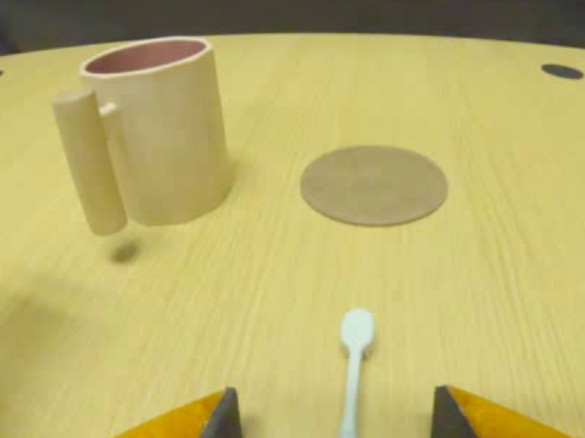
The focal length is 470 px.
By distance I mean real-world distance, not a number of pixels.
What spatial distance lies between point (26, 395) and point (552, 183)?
341 mm

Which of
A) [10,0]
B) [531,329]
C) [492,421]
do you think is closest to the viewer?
[492,421]

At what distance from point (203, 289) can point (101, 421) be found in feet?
0.305

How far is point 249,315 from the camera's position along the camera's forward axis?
212 millimetres

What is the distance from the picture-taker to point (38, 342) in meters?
0.199

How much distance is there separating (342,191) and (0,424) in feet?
0.814

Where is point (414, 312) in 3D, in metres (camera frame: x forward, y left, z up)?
(0.203, -0.055, -0.050)

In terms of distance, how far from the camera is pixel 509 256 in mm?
225

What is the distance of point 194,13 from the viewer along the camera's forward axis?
2.119 feet

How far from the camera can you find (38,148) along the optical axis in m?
0.381

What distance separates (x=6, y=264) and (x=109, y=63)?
0.520 feet

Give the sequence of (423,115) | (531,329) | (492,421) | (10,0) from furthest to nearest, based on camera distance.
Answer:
(10,0)
(423,115)
(531,329)
(492,421)

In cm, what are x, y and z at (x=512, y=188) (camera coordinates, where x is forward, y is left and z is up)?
(27.5, -14.3, 2.1)

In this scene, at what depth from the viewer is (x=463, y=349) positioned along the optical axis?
181 mm

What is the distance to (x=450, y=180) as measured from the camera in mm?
292

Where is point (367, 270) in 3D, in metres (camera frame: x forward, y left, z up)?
(0.229, -0.037, -0.030)

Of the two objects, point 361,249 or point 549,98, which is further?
point 549,98

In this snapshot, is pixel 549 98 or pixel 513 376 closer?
pixel 513 376

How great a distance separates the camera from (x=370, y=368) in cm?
18.1

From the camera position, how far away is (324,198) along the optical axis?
28.4cm

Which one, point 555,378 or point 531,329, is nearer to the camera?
point 555,378

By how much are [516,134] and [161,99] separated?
0.276 meters
